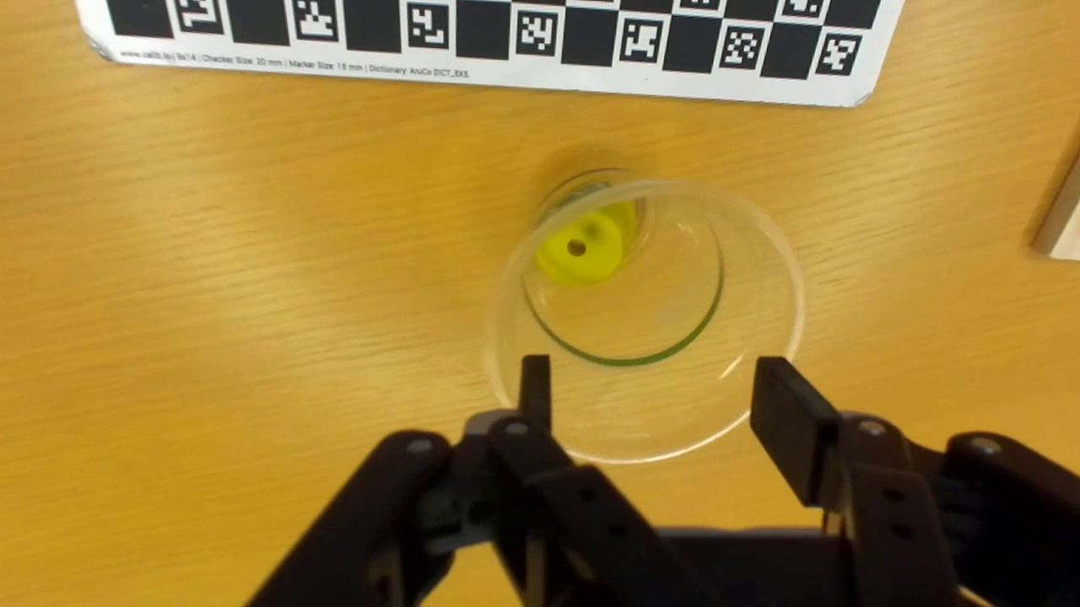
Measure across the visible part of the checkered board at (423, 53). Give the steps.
True span ≈ 29.6 cm
Edge pixels: (99, 53), (885, 53)
Span in pixels = 885 − 99 = 786 px
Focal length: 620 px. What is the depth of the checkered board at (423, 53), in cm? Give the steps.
Distance from the camera = focal length × true span / span in pixels = 620 × 29.6 / 786 = 23.3 cm
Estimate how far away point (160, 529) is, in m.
0.344
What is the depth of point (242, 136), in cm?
24.7
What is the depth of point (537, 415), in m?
0.131
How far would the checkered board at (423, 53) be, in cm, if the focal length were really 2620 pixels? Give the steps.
Distance from the camera = focal length × true span / span in pixels = 2620 × 29.6 / 786 = 98.7 cm
